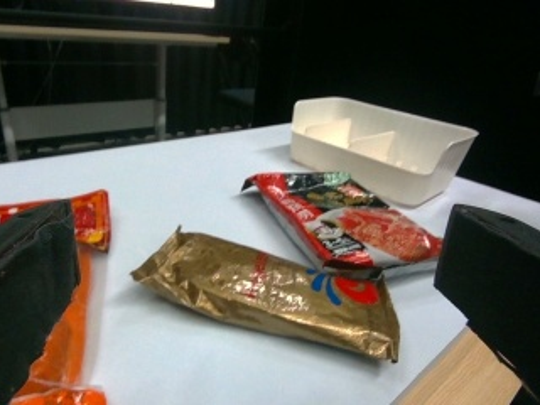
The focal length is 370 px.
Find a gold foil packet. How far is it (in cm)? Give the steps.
Location: (245, 287)
Edge pixels: (147, 261), (397, 324)
Size in pixels = √((397 - 147)² + (324 - 261)²) = 258 px
Real size ≈ 19.1 cm
Depth = focal length × real size / size in pixels = 370 × 19.1 / 258 = 27.4 cm
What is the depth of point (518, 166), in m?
0.765
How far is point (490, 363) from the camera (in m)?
0.266
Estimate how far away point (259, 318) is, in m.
0.257
